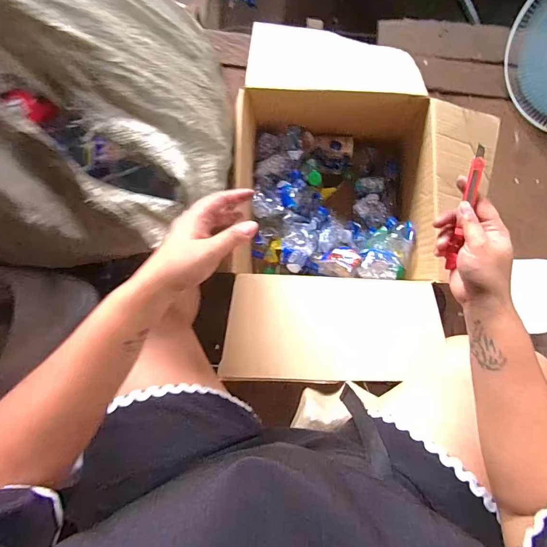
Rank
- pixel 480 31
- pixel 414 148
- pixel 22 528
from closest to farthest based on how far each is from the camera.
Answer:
pixel 22 528 < pixel 414 148 < pixel 480 31

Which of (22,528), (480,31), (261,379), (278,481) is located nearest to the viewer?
(278,481)

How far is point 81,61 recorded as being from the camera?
0.421 m

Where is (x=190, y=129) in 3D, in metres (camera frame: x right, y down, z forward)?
(-0.116, -0.205, 0.497)

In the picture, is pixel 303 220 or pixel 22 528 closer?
pixel 22 528

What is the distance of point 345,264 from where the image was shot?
2.567ft

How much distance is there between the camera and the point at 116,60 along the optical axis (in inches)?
17.07

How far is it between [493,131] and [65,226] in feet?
2.709

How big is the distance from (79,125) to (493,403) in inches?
21.75

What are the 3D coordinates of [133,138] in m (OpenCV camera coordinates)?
(-0.169, -0.167, 0.436)

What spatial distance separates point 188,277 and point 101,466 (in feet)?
0.937

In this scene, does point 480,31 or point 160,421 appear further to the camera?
point 480,31

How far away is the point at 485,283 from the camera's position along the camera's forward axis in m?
0.330

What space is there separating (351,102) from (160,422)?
0.756m

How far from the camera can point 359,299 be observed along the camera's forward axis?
27.30 inches

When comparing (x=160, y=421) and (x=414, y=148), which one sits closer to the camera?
(x=160, y=421)

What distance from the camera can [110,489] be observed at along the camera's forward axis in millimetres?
461

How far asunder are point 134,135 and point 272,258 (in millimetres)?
490

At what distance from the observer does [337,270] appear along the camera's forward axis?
2.562ft

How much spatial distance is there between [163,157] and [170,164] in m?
0.022

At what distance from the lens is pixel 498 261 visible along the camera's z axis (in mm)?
328

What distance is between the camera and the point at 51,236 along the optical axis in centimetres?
45.5

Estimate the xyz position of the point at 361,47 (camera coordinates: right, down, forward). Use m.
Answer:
(0.208, -0.537, 0.778)
